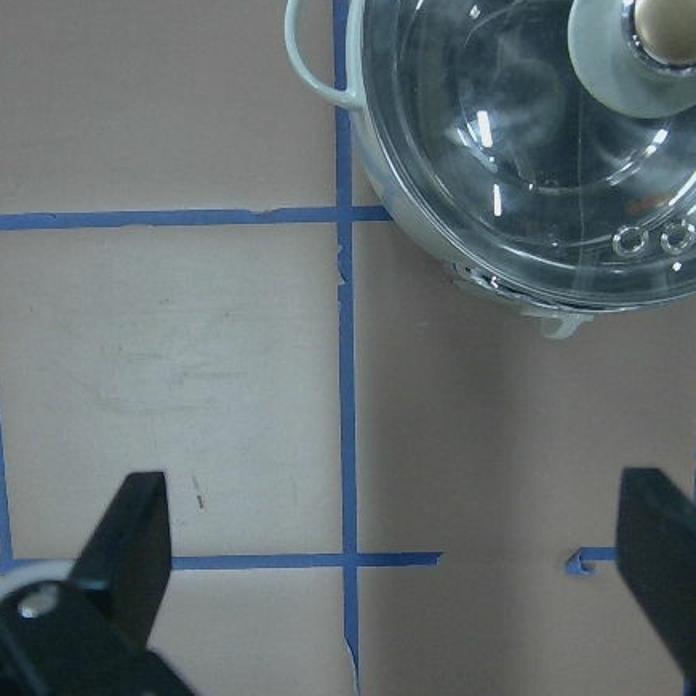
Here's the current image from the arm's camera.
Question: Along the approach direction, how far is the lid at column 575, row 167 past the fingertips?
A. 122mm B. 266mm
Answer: B. 266mm

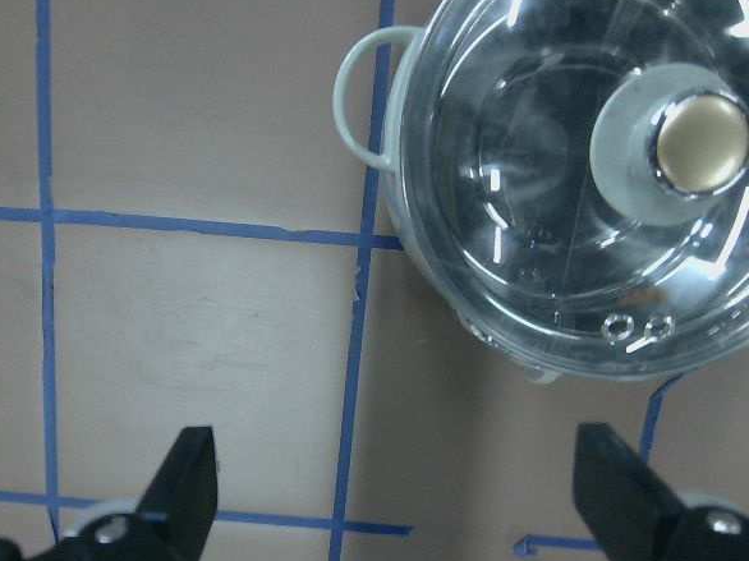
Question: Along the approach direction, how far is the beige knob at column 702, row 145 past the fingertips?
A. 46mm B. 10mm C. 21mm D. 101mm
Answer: D. 101mm

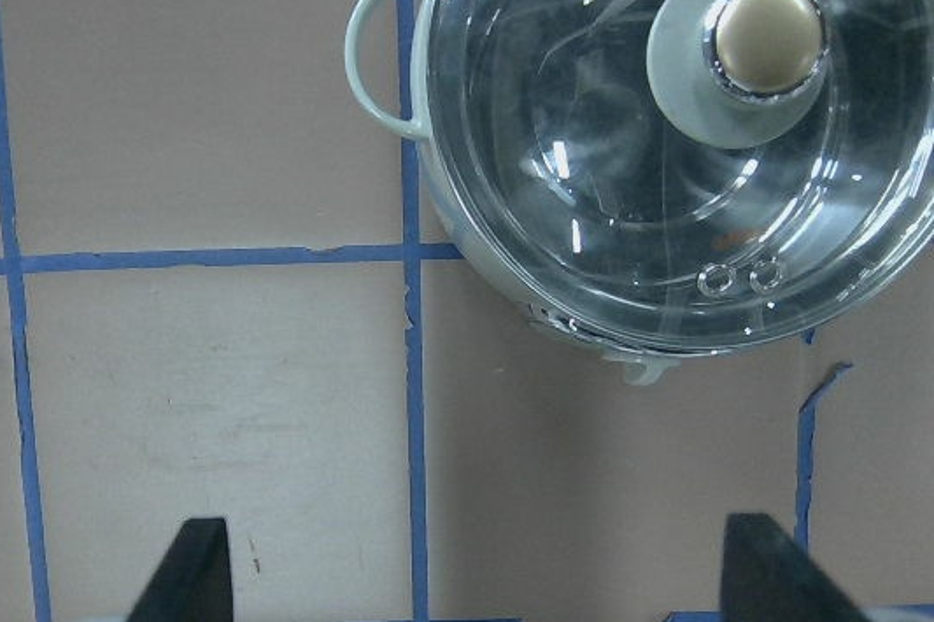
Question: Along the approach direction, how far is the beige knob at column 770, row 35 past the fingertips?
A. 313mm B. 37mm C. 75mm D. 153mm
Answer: D. 153mm

